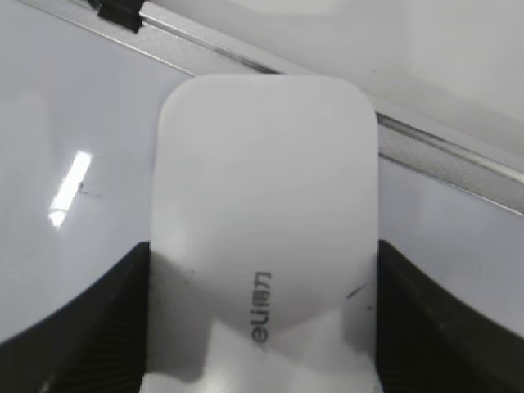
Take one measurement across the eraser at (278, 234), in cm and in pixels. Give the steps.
True size ≈ 6.1 cm
Endpoints: (150, 233), (377, 235)
Size in pixels = √((377 − 150)² + (235 − 233)²) = 227 px
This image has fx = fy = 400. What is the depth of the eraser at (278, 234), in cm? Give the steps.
Depth = focal length × true size ÷ size in pixels = 400 × 6.1 ÷ 227 = 10.7 cm
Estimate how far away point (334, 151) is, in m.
0.109
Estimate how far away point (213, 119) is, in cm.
11.0
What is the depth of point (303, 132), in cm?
10.9
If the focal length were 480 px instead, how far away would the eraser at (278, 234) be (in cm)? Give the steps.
Depth = focal length × true size ÷ size in pixels = 480 × 6.1 ÷ 227 = 12.9 cm
